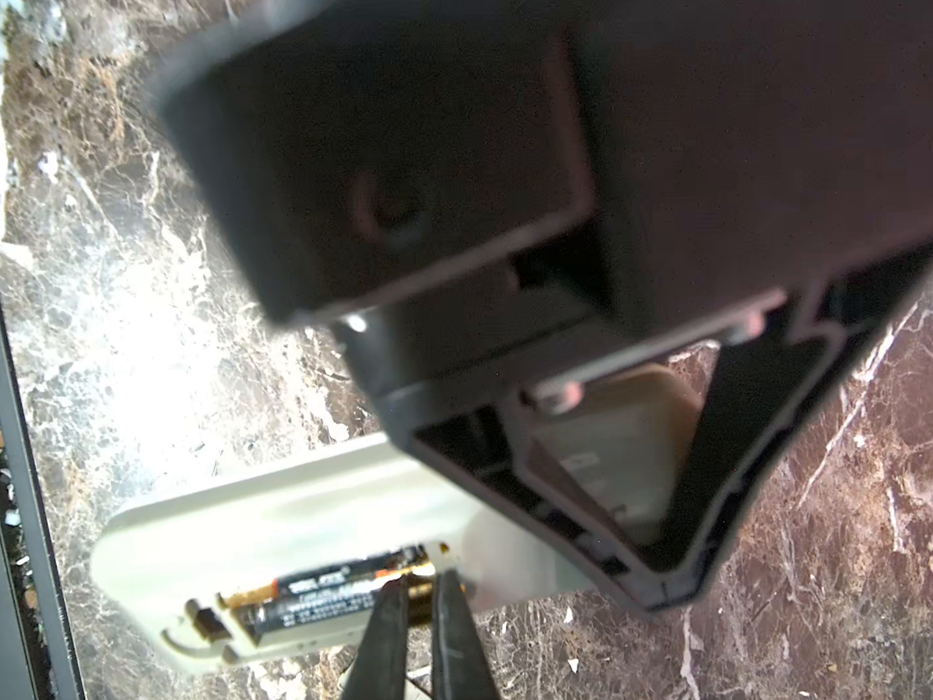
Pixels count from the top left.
the batteries seen at (329,593) left/right of gripper - left
